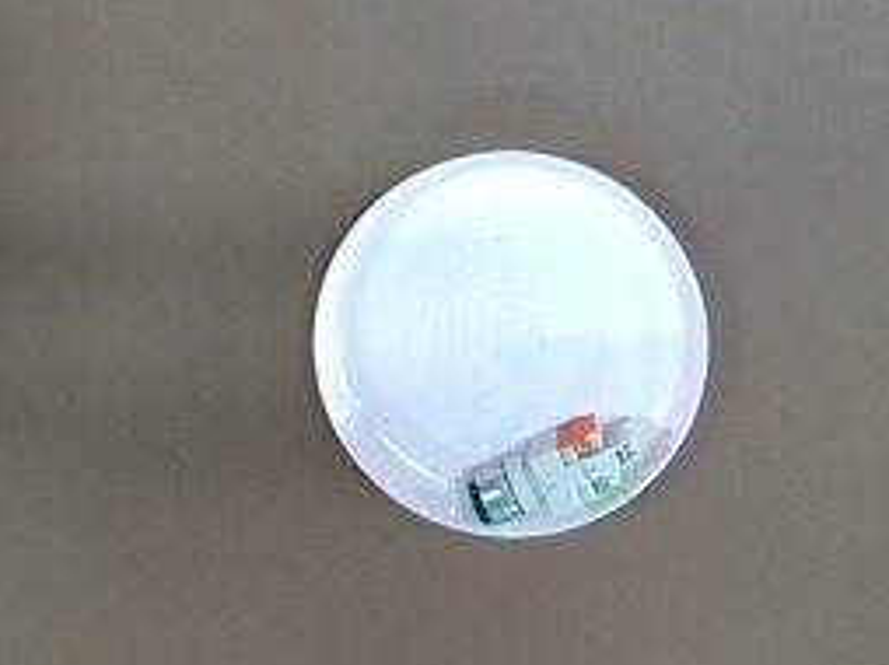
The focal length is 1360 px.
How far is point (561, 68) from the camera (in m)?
0.63
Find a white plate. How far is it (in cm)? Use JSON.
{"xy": [505, 295], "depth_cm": 64.0}
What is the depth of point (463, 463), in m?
0.65
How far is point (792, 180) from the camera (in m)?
0.63
